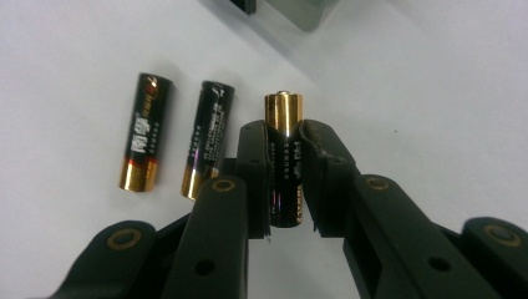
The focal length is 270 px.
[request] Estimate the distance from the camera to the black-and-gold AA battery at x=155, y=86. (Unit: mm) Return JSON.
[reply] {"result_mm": 109}
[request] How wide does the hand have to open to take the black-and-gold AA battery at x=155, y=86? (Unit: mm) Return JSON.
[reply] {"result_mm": 12}
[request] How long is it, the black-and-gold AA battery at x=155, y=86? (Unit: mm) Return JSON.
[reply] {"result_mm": 48}
